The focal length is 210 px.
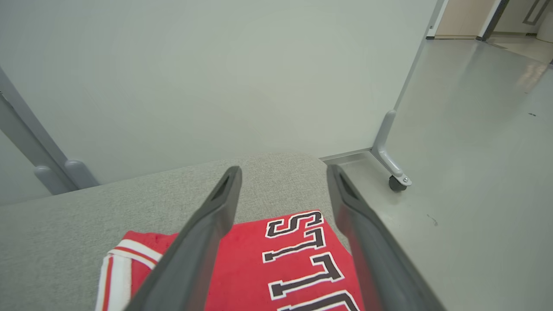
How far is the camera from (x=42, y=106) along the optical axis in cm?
41.9

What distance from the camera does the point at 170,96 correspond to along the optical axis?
19.71 inches

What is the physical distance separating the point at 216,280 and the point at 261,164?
196 mm

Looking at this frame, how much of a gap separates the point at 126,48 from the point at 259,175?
0.374 m

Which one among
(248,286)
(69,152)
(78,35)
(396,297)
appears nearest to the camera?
(396,297)

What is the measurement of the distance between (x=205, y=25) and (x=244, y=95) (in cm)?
17.9

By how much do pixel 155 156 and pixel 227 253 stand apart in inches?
18.76

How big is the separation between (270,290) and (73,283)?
192 mm

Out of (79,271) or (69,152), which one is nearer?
(79,271)

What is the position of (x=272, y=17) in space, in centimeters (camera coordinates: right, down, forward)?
(-0.8, -31.0, 47.3)

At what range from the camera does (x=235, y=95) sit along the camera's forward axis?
1.824 ft

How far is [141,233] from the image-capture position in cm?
22.4

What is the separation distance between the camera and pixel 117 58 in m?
0.418

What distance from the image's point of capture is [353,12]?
53.2 centimetres

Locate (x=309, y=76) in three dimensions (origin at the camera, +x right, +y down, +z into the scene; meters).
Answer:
(0.093, -0.224, 0.599)

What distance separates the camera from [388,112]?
804mm

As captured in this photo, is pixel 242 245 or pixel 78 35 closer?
pixel 242 245

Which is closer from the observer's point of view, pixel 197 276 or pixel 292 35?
pixel 197 276

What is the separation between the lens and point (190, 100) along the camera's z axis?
523mm

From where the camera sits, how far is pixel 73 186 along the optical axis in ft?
1.780

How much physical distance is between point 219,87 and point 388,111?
0.633 metres

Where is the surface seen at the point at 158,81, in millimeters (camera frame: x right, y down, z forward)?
(-262, -165, 471)

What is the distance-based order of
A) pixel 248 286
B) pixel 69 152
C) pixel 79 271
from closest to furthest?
1. pixel 248 286
2. pixel 79 271
3. pixel 69 152
